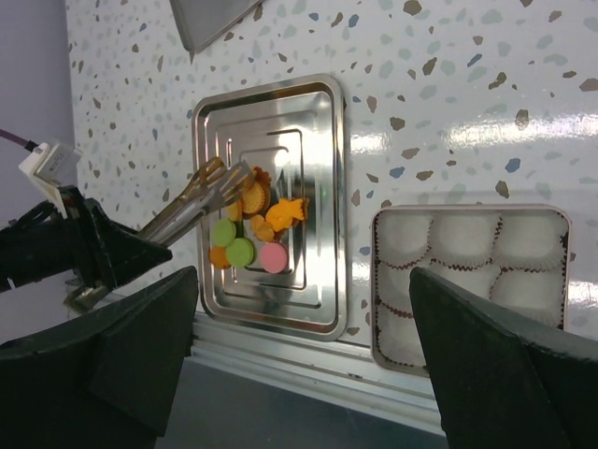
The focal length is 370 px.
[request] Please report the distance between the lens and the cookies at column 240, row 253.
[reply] 545 mm
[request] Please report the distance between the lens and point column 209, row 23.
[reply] 551 mm
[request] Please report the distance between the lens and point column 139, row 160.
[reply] 662 mm
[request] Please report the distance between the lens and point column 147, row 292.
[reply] 111 mm
